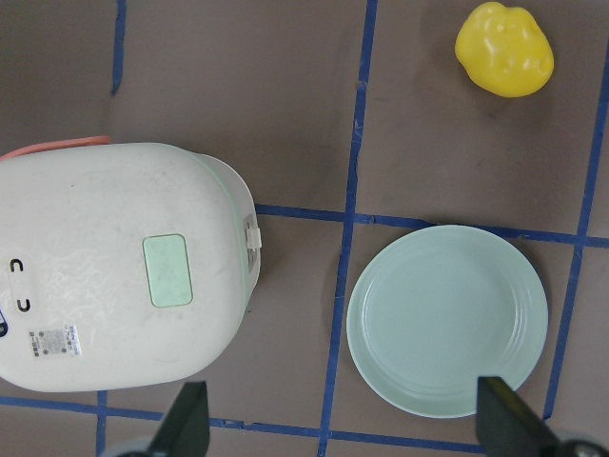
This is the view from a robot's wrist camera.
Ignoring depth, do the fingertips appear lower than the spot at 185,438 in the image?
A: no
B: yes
A
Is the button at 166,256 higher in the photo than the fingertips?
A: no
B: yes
B
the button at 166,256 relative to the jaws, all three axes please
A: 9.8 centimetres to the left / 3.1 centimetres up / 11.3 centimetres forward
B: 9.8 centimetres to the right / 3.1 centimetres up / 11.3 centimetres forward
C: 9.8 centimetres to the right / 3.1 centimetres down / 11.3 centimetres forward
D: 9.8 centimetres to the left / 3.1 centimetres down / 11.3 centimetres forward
A
